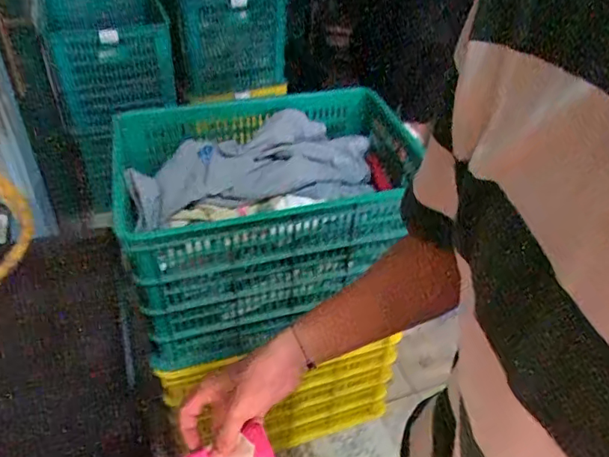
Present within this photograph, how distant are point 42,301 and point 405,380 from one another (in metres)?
1.084

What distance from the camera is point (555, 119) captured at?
0.821 ft

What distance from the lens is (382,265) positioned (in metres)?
0.542

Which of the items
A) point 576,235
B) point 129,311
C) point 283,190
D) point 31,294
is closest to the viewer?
point 576,235

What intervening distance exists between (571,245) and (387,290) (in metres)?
0.310

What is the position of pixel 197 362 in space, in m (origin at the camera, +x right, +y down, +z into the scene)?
(-0.226, 0.281, 1.096)

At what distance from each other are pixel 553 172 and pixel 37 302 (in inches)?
33.11

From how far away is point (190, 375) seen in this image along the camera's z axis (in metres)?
1.108

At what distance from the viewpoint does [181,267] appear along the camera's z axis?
0.940m

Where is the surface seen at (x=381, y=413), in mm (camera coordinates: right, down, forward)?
(229, 548, 1541)

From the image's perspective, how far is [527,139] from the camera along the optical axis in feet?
0.864

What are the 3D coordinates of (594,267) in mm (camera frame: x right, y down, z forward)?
(125, 17, 224)

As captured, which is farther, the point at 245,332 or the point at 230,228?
the point at 245,332

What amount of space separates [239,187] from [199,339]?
12.65 inches

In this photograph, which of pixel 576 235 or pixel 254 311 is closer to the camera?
pixel 576 235

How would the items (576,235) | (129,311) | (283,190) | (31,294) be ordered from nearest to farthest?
1. (576,235)
2. (31,294)
3. (129,311)
4. (283,190)

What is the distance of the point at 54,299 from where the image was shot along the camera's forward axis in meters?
0.869

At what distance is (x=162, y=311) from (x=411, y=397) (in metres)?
0.898

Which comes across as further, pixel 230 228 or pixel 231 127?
pixel 231 127

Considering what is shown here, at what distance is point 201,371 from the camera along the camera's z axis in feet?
3.654

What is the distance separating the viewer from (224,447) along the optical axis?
1.804 ft

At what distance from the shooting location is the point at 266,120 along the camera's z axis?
4.088 ft

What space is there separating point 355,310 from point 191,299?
0.535 meters
